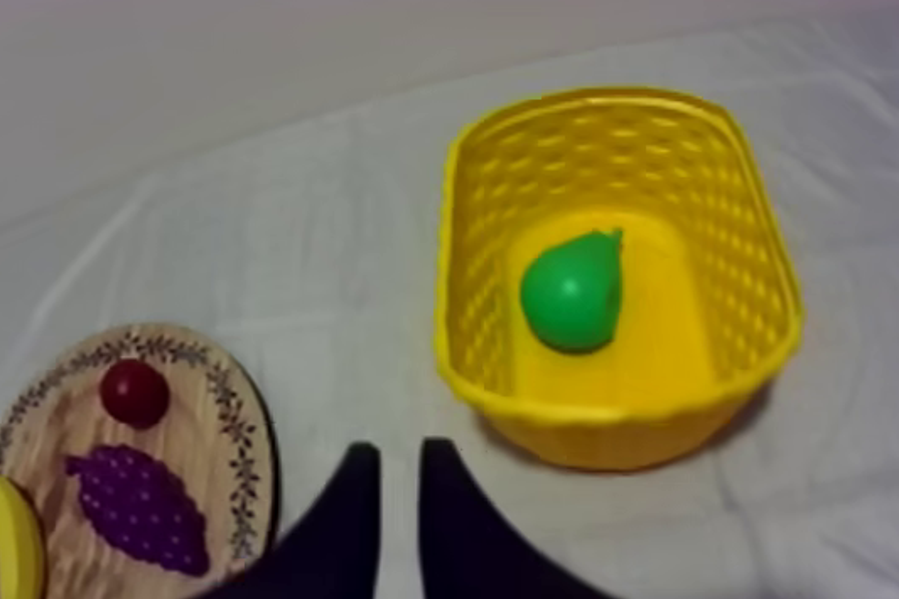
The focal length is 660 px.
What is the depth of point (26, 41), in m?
0.51
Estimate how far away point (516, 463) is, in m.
0.38
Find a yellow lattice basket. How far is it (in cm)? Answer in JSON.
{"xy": [484, 183], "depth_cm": 41.8}
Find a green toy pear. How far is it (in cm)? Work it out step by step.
Pixel: (572, 292)
Endpoints: (570, 240), (570, 353)
Apparent size = 353 - 240 = 113 px
Real size: about 7.0 cm
Depth = focal length * real size / apparent size = 660 * 7.0 / 113 = 40.9 cm
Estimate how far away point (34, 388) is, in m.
0.50
